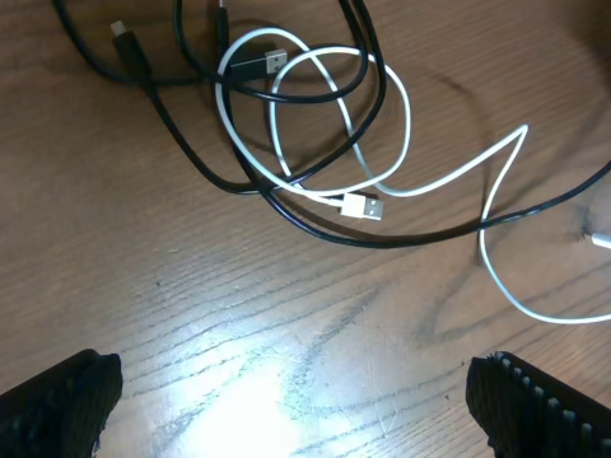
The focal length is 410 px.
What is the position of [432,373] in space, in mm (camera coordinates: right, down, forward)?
(85, 97, 279)

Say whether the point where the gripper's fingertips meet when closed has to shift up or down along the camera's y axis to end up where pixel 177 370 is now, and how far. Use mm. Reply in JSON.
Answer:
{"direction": "down", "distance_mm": 48}

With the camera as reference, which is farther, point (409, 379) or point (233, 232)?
point (409, 379)

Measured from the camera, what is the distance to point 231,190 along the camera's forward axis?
23.6 centimetres

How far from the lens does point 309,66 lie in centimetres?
24.3

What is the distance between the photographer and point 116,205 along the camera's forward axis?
0.728 ft

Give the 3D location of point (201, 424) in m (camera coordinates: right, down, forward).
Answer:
(-0.061, 0.115, 0.242)

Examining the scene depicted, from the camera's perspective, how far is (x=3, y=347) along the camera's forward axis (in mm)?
212

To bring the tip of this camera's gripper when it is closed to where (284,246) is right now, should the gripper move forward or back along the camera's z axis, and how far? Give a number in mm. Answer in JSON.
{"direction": "forward", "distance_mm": 152}

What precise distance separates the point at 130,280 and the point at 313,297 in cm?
10.6

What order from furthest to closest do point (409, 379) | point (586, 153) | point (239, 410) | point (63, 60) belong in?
point (586, 153), point (409, 379), point (239, 410), point (63, 60)

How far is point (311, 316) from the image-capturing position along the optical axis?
0.254m

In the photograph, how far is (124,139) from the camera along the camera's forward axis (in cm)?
22.0

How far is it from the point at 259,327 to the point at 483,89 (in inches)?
8.30

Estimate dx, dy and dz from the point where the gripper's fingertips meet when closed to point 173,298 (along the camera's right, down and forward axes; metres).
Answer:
(-0.072, 0.005, 0.138)

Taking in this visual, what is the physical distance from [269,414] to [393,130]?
0.192 metres

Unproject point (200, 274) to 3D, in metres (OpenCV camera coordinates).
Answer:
(-0.060, 0.026, 0.236)

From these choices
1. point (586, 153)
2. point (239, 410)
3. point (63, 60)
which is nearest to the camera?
point (63, 60)

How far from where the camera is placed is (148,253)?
22.8cm

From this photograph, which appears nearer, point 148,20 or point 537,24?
point 148,20

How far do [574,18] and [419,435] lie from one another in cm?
30.7

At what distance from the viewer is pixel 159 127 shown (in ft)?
0.737

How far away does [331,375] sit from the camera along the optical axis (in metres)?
0.261

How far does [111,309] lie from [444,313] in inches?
8.18

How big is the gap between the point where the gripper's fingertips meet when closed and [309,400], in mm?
179

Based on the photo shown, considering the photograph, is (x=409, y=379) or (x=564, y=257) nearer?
(x=409, y=379)

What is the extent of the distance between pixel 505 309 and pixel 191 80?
0.833ft
